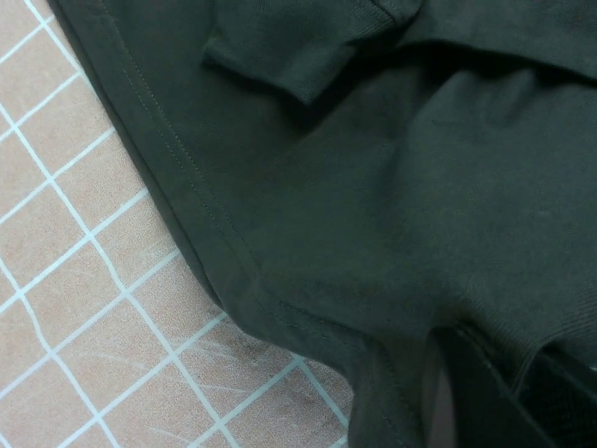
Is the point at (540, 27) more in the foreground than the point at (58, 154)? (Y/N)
Y

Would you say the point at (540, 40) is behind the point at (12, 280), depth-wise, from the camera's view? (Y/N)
N

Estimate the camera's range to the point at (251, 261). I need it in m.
0.237

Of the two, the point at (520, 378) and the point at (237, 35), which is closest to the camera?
point at (520, 378)

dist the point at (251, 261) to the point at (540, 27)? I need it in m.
0.158

